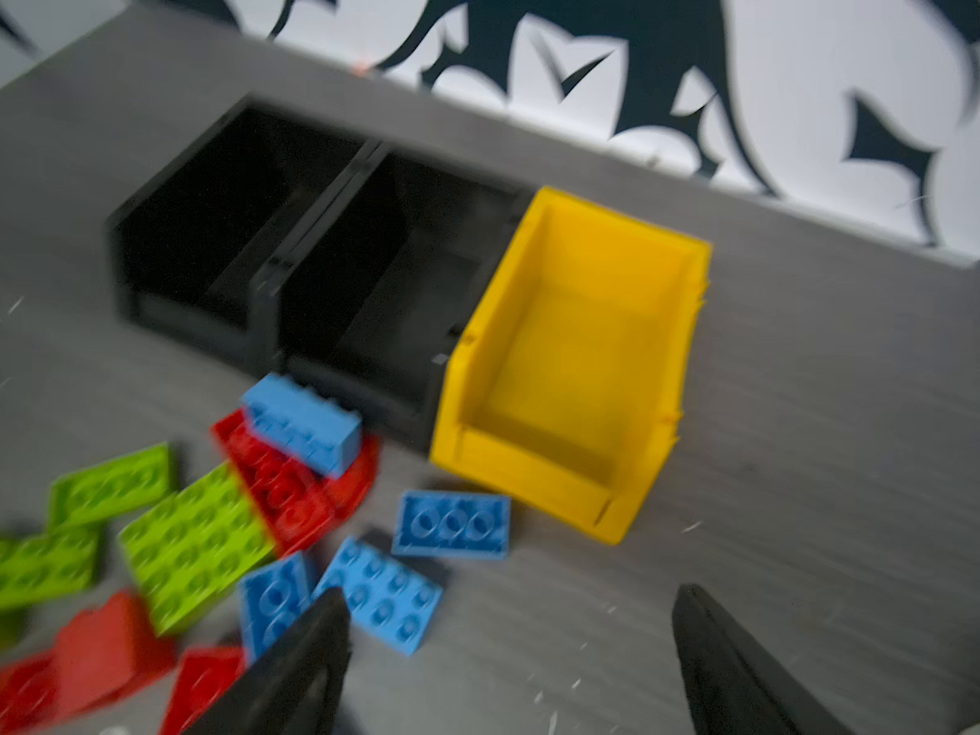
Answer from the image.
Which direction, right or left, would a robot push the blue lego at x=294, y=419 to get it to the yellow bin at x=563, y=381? right
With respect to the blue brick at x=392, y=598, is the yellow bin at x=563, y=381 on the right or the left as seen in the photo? right
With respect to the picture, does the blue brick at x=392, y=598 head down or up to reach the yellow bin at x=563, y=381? up
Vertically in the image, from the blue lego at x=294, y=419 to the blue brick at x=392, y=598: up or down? down
